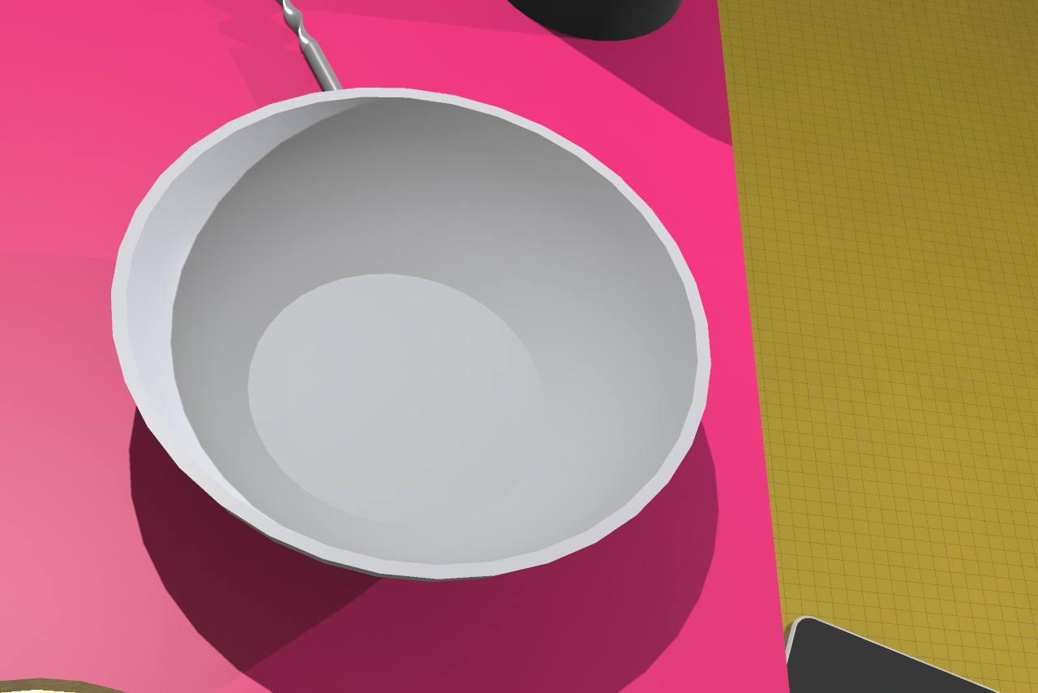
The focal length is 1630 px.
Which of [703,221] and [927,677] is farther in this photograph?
[927,677]

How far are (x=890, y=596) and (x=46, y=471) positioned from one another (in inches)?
23.08

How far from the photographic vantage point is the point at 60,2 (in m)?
0.428

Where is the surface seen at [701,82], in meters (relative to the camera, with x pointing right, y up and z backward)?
(0.052, 0.074, -0.460)

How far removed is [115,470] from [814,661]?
1.723ft

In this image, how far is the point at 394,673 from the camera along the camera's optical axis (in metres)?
0.338

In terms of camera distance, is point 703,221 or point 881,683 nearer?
point 703,221

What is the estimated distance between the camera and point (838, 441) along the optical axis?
2.945 feet

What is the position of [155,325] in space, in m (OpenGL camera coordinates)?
(-0.077, 0.004, -0.346)

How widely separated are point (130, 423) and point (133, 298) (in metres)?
0.035

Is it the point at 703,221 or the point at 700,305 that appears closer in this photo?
the point at 700,305

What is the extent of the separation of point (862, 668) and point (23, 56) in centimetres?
54.5

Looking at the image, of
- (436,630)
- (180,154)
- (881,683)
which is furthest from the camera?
(881,683)

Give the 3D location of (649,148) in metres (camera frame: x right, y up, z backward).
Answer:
(0.035, 0.054, -0.441)

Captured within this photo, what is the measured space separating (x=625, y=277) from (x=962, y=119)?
753 millimetres

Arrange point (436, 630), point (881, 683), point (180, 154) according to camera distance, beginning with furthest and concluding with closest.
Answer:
point (881, 683) > point (180, 154) > point (436, 630)

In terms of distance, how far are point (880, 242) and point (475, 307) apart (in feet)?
2.113

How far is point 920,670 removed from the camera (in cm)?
81.4

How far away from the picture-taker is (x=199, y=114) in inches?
16.35

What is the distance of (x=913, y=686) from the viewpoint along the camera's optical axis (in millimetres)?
808

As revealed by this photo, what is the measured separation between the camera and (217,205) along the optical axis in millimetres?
368

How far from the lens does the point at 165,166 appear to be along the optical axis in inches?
15.88

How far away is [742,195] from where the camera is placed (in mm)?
990
